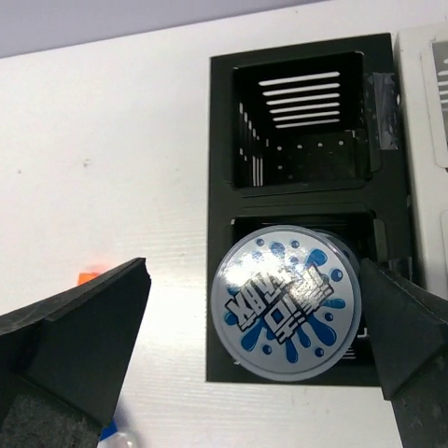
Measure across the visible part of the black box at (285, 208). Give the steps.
Actual size ≈ 10.5 cm
Endpoints: (208, 208), (409, 208)
Size in pixels = 409 - 208 = 201 px
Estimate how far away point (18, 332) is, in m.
0.074
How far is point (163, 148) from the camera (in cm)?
36.4
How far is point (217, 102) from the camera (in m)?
0.215
